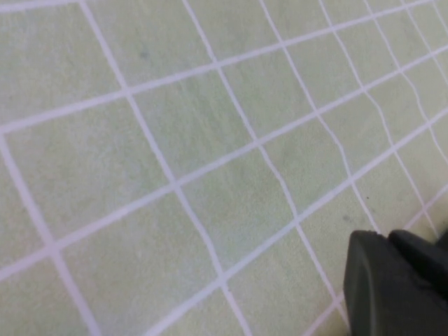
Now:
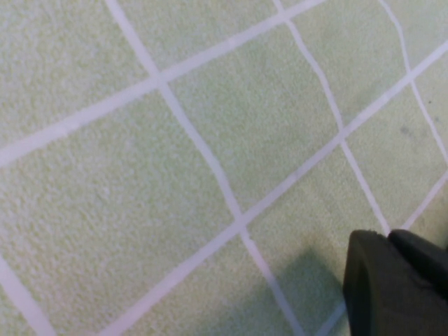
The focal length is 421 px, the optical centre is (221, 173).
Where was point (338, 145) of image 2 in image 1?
[294, 227]
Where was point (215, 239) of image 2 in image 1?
[205, 288]
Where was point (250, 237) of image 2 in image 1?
[229, 289]
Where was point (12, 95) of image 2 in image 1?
[90, 195]
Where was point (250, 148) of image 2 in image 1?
[231, 228]
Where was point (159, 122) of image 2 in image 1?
[172, 211]
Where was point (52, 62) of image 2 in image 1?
[113, 176]
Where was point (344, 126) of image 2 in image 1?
[298, 214]
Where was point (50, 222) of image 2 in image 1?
[106, 271]
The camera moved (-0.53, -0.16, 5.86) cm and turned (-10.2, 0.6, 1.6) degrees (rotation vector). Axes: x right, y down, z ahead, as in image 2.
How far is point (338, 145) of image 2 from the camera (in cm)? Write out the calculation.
In image 1: (294, 227)
Lens distortion: small
Without the rotation = (294, 227) rotated by (10.2, -0.6, -1.6) degrees = (289, 150)
Shift in x = 289 - 338 = -49 px
Pixels from centre = 289 - 221 = 68 px
Depth = (focal length · move right - pixels from centre · move ahead) / shift = (421 · (-0.53) - 68 · 5.86) / (-49) = (-223.13 - 398.48) / (-49) = -621.61 / (-49) = 12.7 cm
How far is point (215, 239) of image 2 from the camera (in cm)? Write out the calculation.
In image 1: (205, 288)
Lens distortion: small
Without the rotation = (205, 288) rotated by (10.2, -0.6, -1.6) degrees = (203, 211)
Shift in y = 211 - 239 = -28 px
Pixels from centre = 211 - 173 = 38 px
Depth = (focal length · move down - pixels from centre · move ahead) / shift = (421 · (-0.16) - 38 · 5.86) / (-28) = (-67.36 - 222.68) / (-28) = -290.04 / (-28) = 10.4 cm
